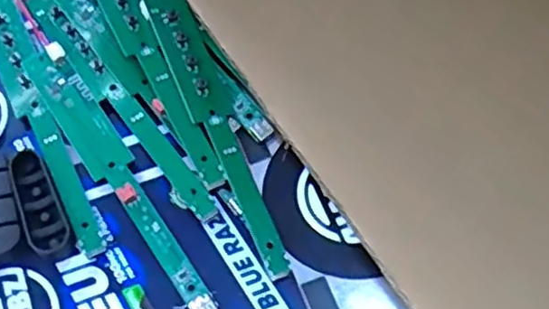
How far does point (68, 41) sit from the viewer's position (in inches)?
12.39

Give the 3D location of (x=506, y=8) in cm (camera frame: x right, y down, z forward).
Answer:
(10.3, -6.5, 32.9)

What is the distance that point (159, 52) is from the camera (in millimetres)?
310

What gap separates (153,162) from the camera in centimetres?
30.0

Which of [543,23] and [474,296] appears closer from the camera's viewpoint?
[474,296]

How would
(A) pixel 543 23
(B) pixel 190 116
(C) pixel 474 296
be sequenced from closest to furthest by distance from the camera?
(C) pixel 474 296 → (B) pixel 190 116 → (A) pixel 543 23

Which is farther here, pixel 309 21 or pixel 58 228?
pixel 309 21

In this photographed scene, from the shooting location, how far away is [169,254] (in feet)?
0.906

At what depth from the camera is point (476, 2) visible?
0.329m

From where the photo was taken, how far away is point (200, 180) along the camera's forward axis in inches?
11.35

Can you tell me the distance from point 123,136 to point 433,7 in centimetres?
14.8

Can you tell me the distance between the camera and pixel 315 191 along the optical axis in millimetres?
294

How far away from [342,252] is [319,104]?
62 mm

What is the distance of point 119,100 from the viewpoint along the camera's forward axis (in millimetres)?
306

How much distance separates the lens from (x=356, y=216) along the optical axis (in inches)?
10.78

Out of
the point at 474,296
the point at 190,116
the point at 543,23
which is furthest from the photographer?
the point at 543,23

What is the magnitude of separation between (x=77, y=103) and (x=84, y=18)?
45 millimetres

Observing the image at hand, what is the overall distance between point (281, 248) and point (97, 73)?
0.114 meters

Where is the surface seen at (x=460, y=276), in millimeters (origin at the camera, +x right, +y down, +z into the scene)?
(68, 45, 265)

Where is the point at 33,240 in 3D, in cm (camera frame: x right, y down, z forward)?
(-9.5, 3.4, 27.3)

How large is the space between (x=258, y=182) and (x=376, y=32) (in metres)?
0.084

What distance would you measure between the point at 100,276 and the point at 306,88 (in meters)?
0.114
